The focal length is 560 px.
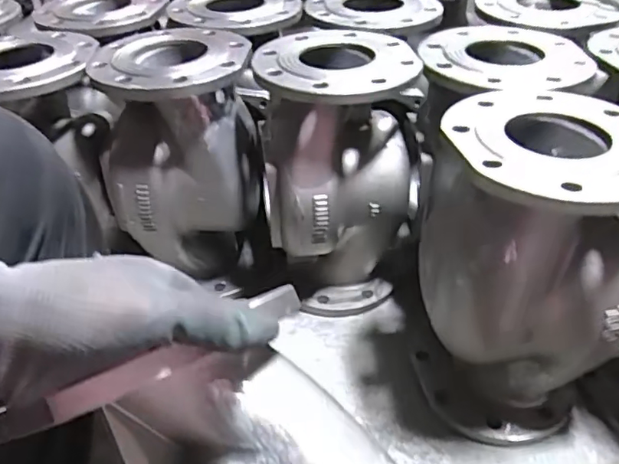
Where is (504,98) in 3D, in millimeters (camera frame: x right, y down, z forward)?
(211, -145, 609)

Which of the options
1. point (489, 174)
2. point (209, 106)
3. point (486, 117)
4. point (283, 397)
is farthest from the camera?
point (209, 106)

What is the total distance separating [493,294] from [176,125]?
1.470 feet

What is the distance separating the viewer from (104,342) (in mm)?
263

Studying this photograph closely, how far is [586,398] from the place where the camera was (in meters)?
0.702

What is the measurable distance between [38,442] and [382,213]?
0.504 metres

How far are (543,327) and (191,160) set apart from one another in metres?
0.484

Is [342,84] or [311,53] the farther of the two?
[311,53]

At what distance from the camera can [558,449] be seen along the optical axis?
2.217ft

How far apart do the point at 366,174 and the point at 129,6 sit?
0.491 metres

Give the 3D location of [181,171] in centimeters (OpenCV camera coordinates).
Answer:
(-17.3, -8.3, 76.3)

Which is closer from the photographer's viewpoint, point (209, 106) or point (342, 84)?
point (342, 84)

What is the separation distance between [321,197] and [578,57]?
0.353m

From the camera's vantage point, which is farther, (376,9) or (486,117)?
(376,9)

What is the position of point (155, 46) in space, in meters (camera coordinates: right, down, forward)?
(-0.215, -0.259, 0.783)

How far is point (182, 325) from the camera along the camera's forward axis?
275 mm

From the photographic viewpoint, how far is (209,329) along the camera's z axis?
283 mm

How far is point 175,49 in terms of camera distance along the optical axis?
769mm

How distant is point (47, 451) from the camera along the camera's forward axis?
1.505 ft

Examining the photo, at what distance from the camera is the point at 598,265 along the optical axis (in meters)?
0.544

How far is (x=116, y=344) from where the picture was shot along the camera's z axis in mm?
266

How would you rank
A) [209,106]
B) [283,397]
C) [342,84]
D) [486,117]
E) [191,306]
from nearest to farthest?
[191,306], [283,397], [486,117], [342,84], [209,106]

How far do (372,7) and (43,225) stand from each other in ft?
2.259
